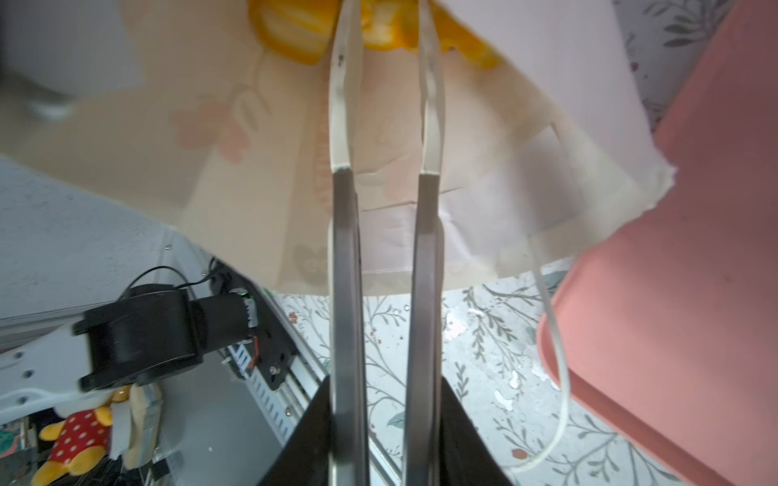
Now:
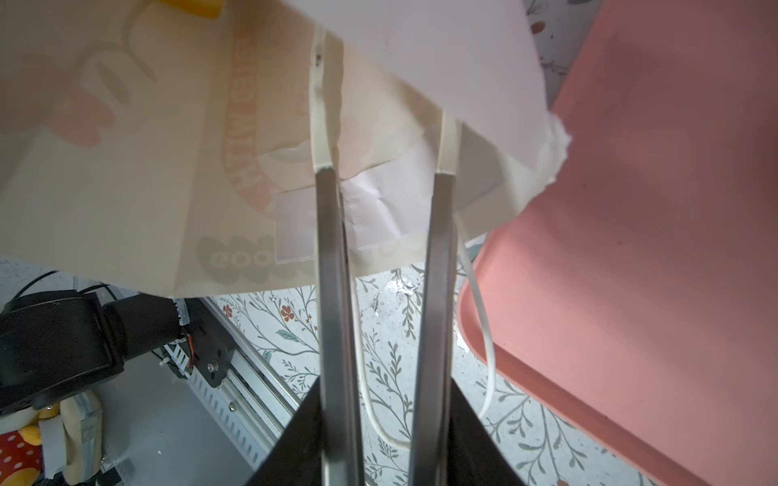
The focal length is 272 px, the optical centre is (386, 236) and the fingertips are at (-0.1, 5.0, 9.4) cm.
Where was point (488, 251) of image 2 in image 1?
[572, 278]
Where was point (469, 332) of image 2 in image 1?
[549, 361]
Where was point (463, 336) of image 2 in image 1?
[543, 365]
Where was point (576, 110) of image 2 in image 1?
[677, 144]
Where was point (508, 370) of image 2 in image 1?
[594, 405]
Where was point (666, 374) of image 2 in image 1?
out of view
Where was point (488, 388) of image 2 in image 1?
[561, 419]
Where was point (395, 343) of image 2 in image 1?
[463, 364]
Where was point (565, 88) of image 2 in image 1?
[663, 123]
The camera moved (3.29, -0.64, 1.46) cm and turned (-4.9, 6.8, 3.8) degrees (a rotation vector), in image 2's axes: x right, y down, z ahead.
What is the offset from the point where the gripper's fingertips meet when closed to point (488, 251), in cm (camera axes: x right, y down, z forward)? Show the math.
Match in image 1: (572, 278)
Lens distortion: small
Corrected for the turn = (572, 278) rotated by (4.9, -6.8, -3.8) degrees = (528, 242)
Parallax in x = 528 − 488 = 40 px
Pixels from centre = 528 − 386 = 142 px
Depth = (focal length × move right − pixels from centre × move ahead) / parallax = (272 × 3.29 − 142 × 1.46) / 40 = (894.88 − 207.32) / 40 = 687.56 / 40 = 17.2 cm
Right of the camera = (x − centre x) × depth / focal length = (488 − 386) × 17.2 / 272 = 6.4 cm
Down from the camera = (y − centre y) × depth / focal length = (251 − 236) × 17.2 / 272 = 0.9 cm
Offset = (right, down, depth) − fingertips = (6.4, 0.9, 17.2) − (-0.1, 5.0, 9.4) = (6.5, -4.1, 7.8) cm
Is that point where the fingertips would close? no
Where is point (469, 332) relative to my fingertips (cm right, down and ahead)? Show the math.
Match in image 1: (549, 361)
Lens distortion: small
Corrected for the turn = (549, 361) rotated by (4.9, -6.8, -3.8) degrees = (510, 318)
Parallax in x = 510 − 469 = 41 px
Pixels from centre = 510 − 386 = 124 px
Depth = (focal length × move right − pixels from centre × move ahead) / parallax = (272 × 3.29 − 124 × 1.46) / 41 = (894.88 − 181.04) / 41 = 713.84 / 41 = 17.4 cm
Right of the camera ≈ 5.3 cm
Down from the camera ≈ 5.8 cm
Offset = (right, down, depth) − fingertips = (5.3, 5.8, 17.4) − (-0.1, 5.0, 9.4) = (5.4, 0.8, 8.0) cm
Is that point where the fingertips would close? no
